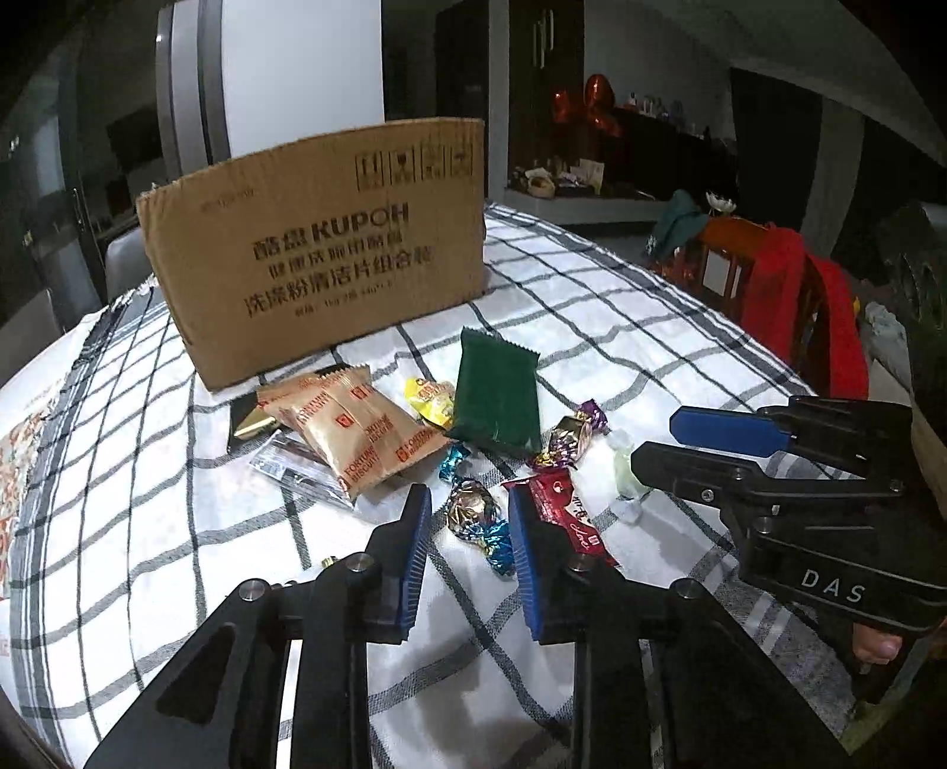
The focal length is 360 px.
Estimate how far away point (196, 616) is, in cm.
11.1
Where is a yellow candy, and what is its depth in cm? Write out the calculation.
Location: (432, 400)
Opposite edges: (405, 400), (453, 407)
Span in the image = sqrt((453 - 405)**2 + (407 - 400)**2) = 49 px
Actual span ~ 2.5 cm
Distance = focal length * actual span / span in the image = 360 * 2.5 / 49 = 18.4 cm
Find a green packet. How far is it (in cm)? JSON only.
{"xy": [498, 391], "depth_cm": 19.6}
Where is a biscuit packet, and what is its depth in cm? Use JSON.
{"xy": [356, 426], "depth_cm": 15.1}
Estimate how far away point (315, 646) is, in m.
0.05
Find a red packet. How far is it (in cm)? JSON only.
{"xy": [569, 512], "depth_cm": 14.0}
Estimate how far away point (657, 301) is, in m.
0.31
